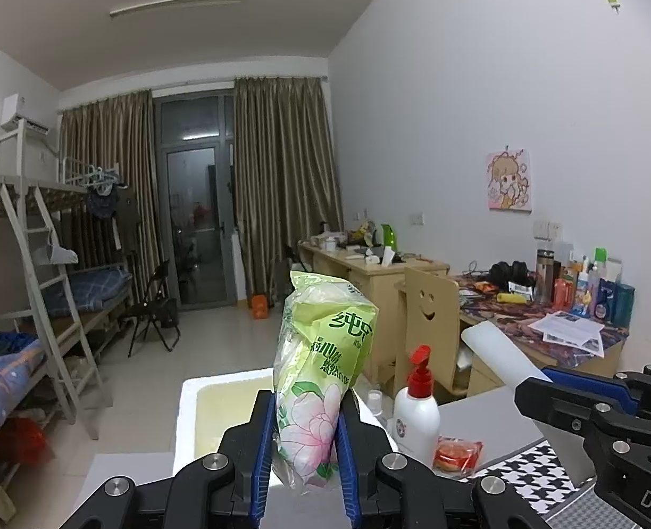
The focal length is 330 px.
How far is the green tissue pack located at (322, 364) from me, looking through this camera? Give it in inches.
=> 4.0 in
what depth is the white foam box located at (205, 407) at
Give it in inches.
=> 12.0 in
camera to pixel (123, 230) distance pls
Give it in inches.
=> 113.8 in
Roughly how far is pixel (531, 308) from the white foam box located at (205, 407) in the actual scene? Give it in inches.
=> 46.0 in
